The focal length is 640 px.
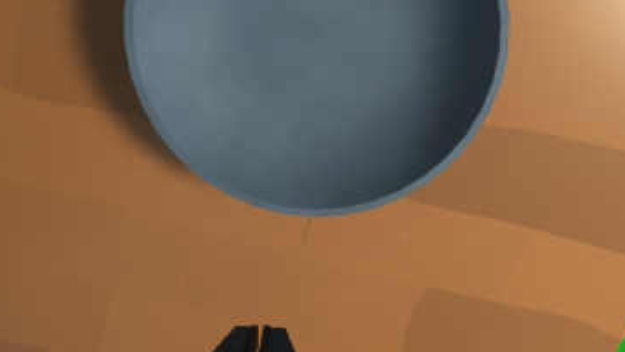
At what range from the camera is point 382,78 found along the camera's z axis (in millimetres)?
235

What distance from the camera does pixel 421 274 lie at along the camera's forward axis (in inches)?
10.77

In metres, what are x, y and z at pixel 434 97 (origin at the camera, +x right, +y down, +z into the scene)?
(0.044, -0.028, 0.230)

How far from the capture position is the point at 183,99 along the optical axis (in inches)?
8.94

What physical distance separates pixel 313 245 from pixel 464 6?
11.5cm

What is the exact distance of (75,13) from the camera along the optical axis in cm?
23.1

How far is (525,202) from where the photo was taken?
25.9cm

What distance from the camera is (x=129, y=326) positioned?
28.6 centimetres

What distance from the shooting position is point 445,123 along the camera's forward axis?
0.227 meters

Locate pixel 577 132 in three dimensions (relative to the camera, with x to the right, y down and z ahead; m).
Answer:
(0.103, -0.017, 0.246)

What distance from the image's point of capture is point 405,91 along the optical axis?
0.770 ft

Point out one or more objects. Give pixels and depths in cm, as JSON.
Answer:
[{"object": "bowl", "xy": [316, 25], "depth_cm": 22.7}]
